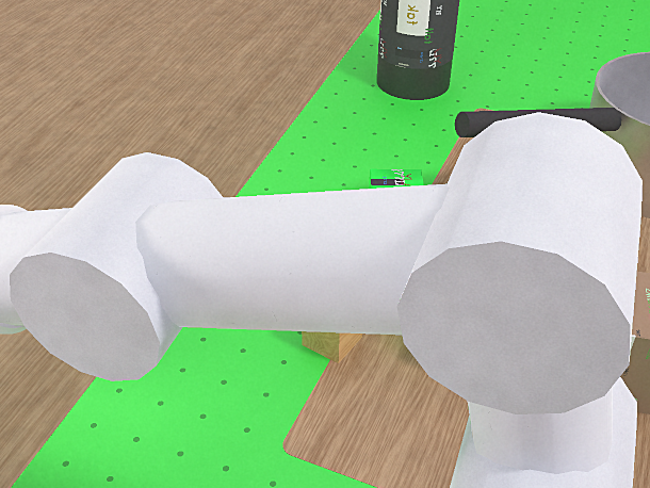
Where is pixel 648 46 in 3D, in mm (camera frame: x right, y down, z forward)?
(423, -259, 1069)

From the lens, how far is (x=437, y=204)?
28.4cm

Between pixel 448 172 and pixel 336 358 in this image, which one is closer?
pixel 336 358

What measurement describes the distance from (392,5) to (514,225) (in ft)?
2.293

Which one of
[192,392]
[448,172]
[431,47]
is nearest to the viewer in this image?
[192,392]

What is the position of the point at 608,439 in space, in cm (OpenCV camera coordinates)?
(11.2, 7.7, 32.1)

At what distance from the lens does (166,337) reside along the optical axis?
35.1 centimetres

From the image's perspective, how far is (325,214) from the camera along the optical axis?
0.304 m

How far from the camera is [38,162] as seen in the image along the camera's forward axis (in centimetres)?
251.1

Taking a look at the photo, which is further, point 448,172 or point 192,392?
point 448,172

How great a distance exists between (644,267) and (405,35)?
36.6cm

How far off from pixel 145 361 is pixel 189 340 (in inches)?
11.65

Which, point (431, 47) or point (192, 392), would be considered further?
point (431, 47)

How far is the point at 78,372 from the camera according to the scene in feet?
6.073

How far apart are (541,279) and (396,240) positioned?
58 millimetres

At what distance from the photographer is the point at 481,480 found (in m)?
0.320

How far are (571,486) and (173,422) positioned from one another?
0.345 metres

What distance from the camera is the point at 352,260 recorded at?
292 millimetres

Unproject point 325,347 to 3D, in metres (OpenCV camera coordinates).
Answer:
(0.000, 0.080, 0.629)

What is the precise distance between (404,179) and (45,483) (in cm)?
40.4

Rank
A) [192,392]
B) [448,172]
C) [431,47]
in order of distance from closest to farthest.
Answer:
[192,392], [448,172], [431,47]

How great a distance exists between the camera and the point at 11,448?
1.689 meters

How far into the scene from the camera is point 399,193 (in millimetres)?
299
